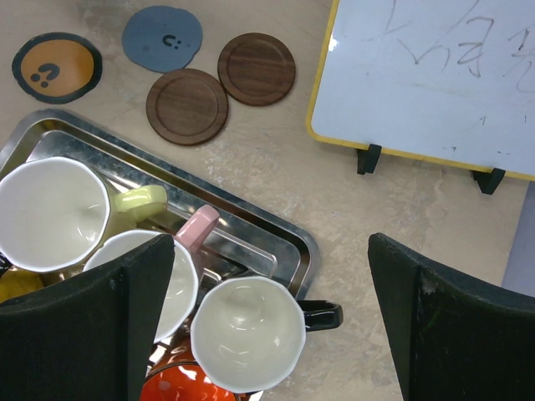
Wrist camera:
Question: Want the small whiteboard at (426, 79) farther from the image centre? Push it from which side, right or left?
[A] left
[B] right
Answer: [A]

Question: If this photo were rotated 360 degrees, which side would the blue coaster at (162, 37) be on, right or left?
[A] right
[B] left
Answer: [B]

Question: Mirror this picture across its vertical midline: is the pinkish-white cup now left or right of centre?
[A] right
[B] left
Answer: [A]

